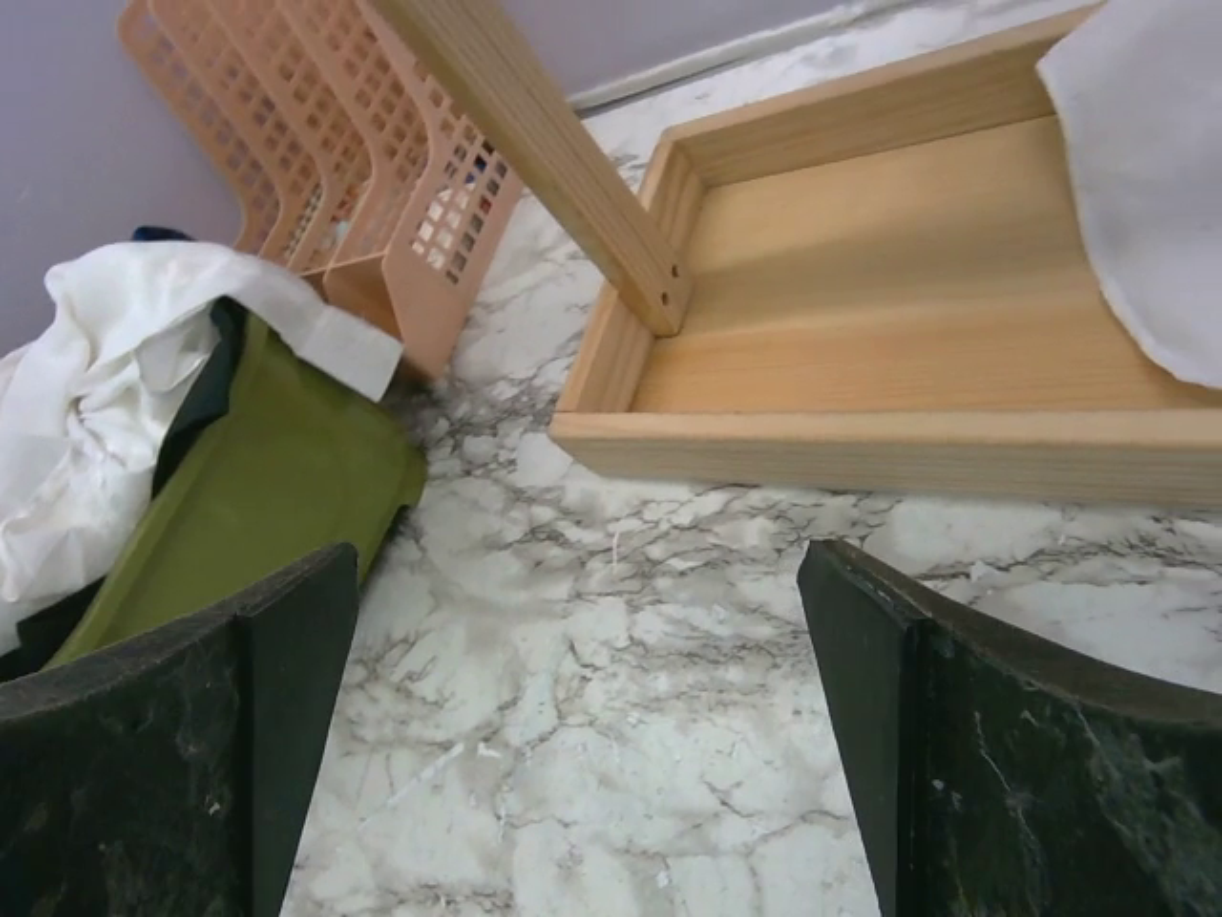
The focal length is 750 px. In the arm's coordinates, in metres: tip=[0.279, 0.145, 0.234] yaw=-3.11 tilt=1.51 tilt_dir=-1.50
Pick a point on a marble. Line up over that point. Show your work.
Marble: at (583, 736)
Going straight down, the gripper lands at: (897, 770)
Gap right in the image ~ -0.154 m
Gap up in the image ~ 0.040 m
Image right, in the arm's axes = (cos(yaw), sin(yaw)) = (cos(-3.11), sin(-3.11)) = (-1.000, -0.032)
Image up, in the arm's axes = (-sin(yaw), cos(yaw)) = (0.032, -1.000)
Move = gap right * image right + gap up * image up = -0.154 * (-1.000, -0.032) + 0.040 * (0.032, -1.000) = (0.155, -0.035) m
Goal = tip + move = (0.279, 0.145) + (0.155, -0.035) = (0.434, 0.110) m
Length of the move = sqrt(0.155**2 + (-0.035)**2) = 0.159 m
Lined up before moving (within 0.02 m)? 0.159 >= 0.02, so no
